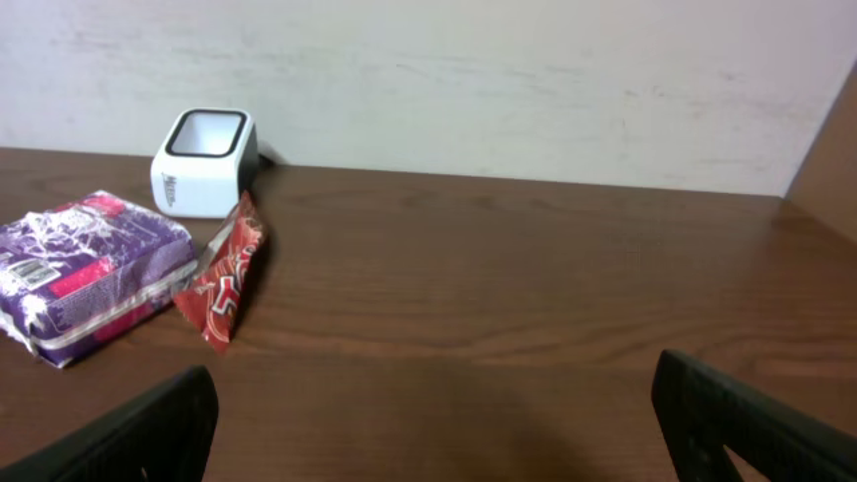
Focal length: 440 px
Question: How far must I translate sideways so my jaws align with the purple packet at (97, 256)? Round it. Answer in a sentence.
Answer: Seen from the wrist camera, the purple packet at (97, 256) is offset from the fingertips by 23 cm left.

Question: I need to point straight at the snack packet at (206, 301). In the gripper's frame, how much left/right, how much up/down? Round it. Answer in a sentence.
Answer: To line the gripper up with the snack packet at (206, 301) in its own frame, it should move 16 cm left and 10 cm down.

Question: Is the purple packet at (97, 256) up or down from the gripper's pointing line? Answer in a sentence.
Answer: In the gripper's own frame, pointing straight at the purple packet at (97, 256) requires the gripper to move down.

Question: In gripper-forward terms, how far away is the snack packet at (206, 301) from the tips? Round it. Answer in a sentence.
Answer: The along-axis distance from the fingertips to the snack packet at (206, 301) works out to 20 cm.

